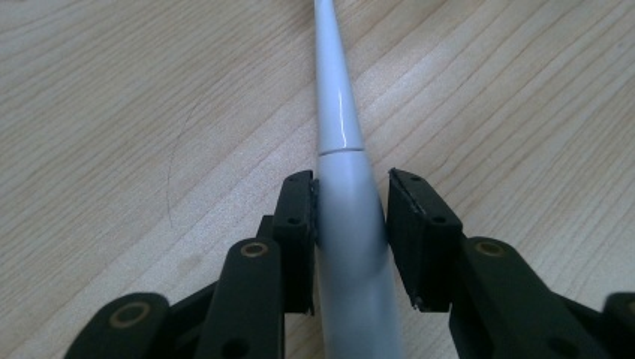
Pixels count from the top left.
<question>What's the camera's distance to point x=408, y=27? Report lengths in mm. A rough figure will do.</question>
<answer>Approx. 125 mm</answer>
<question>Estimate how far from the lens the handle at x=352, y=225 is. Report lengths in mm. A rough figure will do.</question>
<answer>Approx. 89 mm</answer>
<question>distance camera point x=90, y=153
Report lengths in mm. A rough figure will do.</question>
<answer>Approx. 120 mm</answer>
